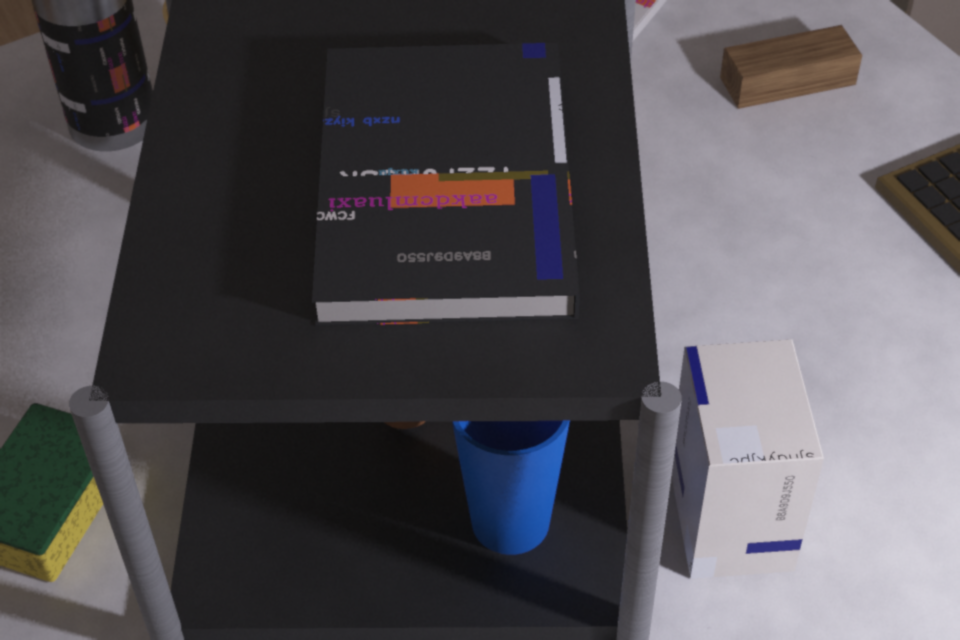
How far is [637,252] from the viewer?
2.600 ft

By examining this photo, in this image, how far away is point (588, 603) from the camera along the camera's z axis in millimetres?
904

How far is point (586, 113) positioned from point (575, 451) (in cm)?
22.5

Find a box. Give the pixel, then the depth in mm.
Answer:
(744,458), 848 mm

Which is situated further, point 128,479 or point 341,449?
point 341,449

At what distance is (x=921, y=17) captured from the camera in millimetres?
2265

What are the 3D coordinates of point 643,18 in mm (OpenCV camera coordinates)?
(131, -242, 1259)

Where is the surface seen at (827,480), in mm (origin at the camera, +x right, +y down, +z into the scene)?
(216, 100, 979)

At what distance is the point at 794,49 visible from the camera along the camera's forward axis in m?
1.20

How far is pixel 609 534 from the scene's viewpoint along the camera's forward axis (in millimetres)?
934

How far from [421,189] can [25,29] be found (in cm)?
212.6

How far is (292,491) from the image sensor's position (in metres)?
0.96

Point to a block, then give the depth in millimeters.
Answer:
[790,66], 1187 millimeters

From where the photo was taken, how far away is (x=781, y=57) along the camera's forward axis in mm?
1194

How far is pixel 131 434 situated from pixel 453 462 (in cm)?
21.2

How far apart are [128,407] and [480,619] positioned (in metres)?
0.26

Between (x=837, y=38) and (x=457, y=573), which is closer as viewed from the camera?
(x=457, y=573)

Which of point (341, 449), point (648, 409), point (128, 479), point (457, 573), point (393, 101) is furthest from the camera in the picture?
point (341, 449)

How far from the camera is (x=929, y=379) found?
1.03m
